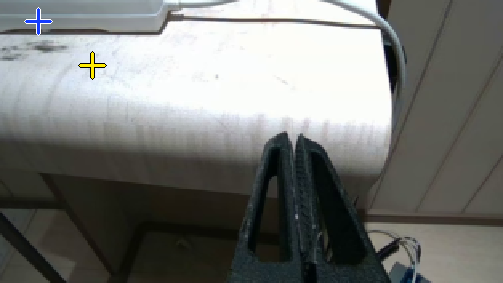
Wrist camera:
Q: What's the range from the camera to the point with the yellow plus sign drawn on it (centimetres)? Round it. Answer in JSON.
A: {"value_cm": 28}
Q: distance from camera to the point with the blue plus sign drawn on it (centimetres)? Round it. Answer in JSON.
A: {"value_cm": 31}
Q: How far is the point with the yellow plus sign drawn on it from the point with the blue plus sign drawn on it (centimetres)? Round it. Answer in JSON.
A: {"value_cm": 7}
